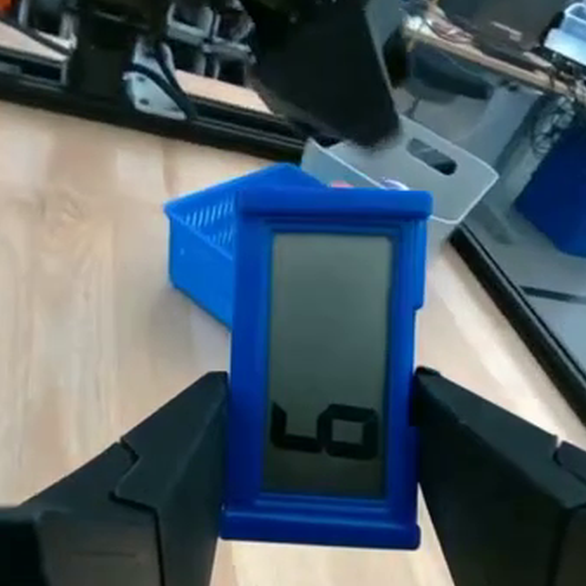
For a two-finger grasp, how wide is the grey display?
~2.0 cm.
How far is the grey display from where the picture was taken?
~9.6 cm.
Report the longest visible dimension of the grey display.
~4.5 cm.
